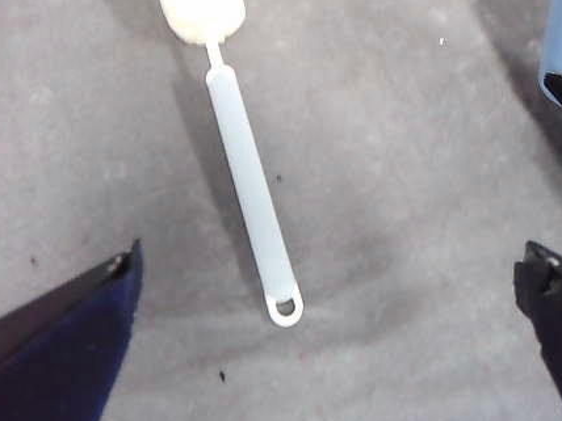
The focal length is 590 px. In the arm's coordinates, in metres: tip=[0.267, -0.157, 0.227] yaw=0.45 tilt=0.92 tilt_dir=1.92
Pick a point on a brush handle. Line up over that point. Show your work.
Brush handle: at (280, 287)
Going straight down, the gripper lands at: (278, 409)
Offset right in the picture ≈ -0.003 m
Offset up in the picture ≈ 0.063 m
Picture right, in the arm's axes = (cos(yaw), sin(yaw)) = (cos(0.45), sin(0.45)) = (0.900, 0.435)
Picture up, in the arm's axes = (-sin(yaw), cos(yaw)) = (-0.435, 0.900)
Move = offset right × picture right + offset up × picture up = -0.003 × (0.900, 0.435) + 0.063 × (-0.435, 0.900) = (-0.030, 0.055) m
Target = tip + move = (0.267, -0.157) + (-0.030, 0.055) = (0.237, -0.102) m
Distance to move = √((-0.030)² + 0.055²) = 0.063 m
Lined up to begin with (within 0.02 m)? 0.063 ≥ 0.02, so no
